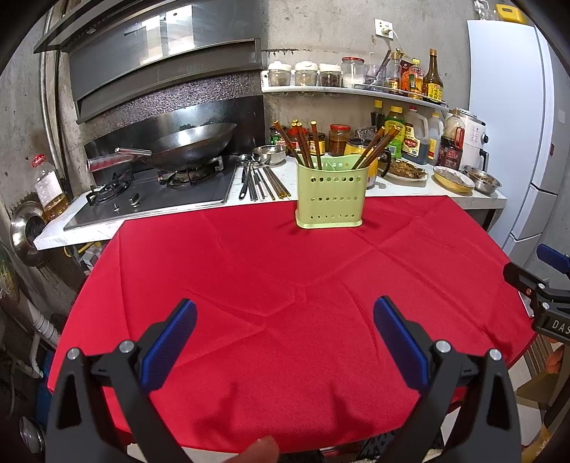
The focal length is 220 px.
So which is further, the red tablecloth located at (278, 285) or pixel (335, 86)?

Pixel (335, 86).

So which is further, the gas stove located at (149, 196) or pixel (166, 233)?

The gas stove located at (149, 196).

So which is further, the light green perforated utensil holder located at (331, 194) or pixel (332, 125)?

Pixel (332, 125).

